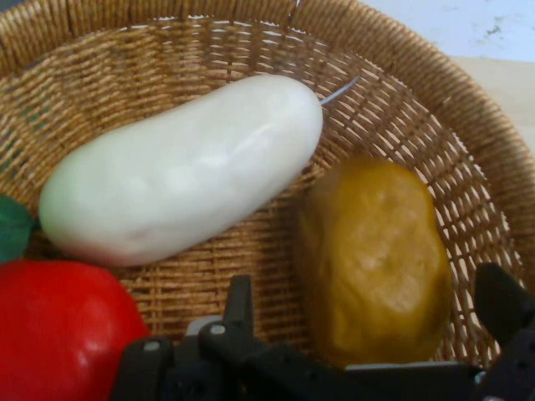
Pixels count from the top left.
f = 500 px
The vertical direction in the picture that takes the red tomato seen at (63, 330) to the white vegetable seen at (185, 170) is up.
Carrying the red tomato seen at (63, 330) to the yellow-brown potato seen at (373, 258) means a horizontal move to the right in the frame.
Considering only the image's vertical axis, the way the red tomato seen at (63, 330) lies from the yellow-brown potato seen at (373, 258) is down.
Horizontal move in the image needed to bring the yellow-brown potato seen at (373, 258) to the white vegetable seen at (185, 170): left.
